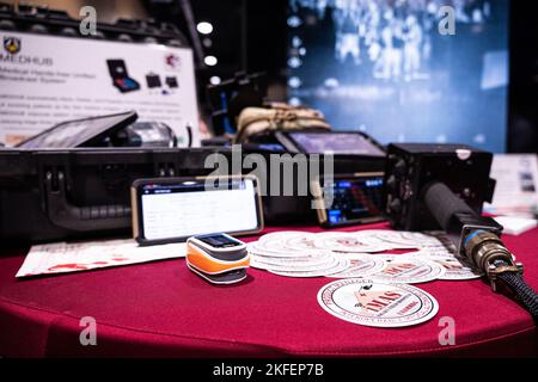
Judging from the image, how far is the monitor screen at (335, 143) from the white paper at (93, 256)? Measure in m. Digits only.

0.456

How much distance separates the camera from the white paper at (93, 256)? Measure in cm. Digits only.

64.3

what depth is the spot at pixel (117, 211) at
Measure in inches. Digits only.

28.5

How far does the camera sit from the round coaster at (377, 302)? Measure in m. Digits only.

0.503

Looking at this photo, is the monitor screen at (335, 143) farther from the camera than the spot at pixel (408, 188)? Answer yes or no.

yes

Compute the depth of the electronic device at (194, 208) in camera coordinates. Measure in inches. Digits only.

28.0

